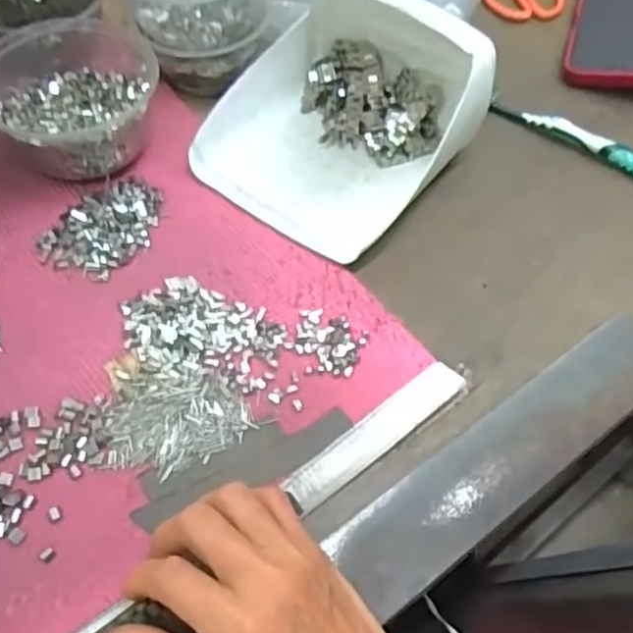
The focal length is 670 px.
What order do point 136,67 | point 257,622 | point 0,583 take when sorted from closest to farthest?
point 257,622
point 0,583
point 136,67

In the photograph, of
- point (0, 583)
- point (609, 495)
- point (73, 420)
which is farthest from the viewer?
point (609, 495)

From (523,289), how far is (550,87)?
0.661 feet

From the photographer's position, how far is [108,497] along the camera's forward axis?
34.4 cm

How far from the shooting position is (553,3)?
1.963ft

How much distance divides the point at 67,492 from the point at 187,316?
118mm

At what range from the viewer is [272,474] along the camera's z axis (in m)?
0.354

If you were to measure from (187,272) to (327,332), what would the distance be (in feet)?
0.319

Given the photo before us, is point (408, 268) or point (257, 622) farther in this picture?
point (408, 268)

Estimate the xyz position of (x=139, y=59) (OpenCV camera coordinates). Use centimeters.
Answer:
(-11.8, -17.2, 45.2)

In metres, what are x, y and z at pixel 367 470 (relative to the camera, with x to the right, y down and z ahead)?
(0.028, 0.085, 0.366)

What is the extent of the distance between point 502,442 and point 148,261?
24.1 centimetres

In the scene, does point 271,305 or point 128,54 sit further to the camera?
point 128,54

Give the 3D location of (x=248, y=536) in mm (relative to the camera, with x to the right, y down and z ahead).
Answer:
(-30, 99, 298)

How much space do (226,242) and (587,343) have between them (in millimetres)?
236

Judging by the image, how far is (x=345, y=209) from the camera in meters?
0.453

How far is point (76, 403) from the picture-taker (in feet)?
1.212

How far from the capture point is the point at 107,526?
0.336m

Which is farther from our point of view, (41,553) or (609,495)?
(609,495)

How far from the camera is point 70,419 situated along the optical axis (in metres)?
0.365

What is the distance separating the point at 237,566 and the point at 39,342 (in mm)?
191

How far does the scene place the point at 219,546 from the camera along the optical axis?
0.286m

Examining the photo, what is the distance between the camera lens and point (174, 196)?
0.454 meters
